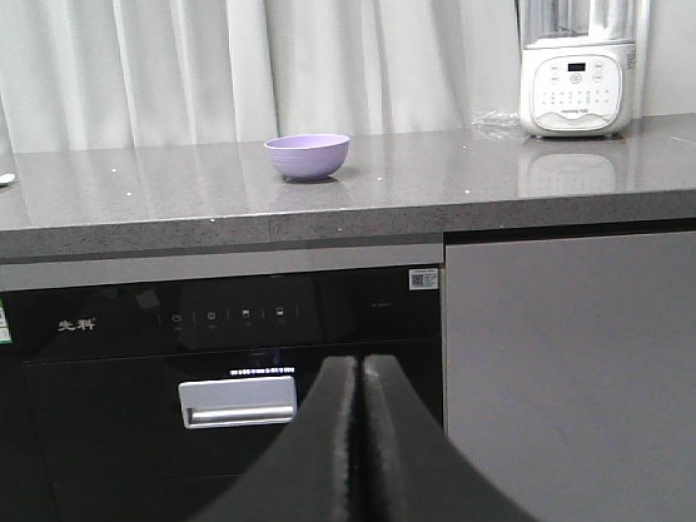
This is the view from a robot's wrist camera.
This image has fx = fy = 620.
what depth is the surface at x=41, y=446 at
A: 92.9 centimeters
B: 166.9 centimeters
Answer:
A: 92.9 centimeters
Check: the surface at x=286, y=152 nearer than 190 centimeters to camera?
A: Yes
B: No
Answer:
A: Yes
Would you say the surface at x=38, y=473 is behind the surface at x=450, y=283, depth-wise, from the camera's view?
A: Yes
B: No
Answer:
A: Yes
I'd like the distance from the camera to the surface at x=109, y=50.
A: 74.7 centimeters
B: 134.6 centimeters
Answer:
B: 134.6 centimeters
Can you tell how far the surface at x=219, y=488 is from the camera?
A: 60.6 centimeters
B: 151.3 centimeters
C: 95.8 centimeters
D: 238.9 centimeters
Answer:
C: 95.8 centimeters
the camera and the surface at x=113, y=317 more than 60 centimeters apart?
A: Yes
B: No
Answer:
A: Yes
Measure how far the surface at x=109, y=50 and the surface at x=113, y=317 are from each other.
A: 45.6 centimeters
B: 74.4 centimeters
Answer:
B: 74.4 centimeters
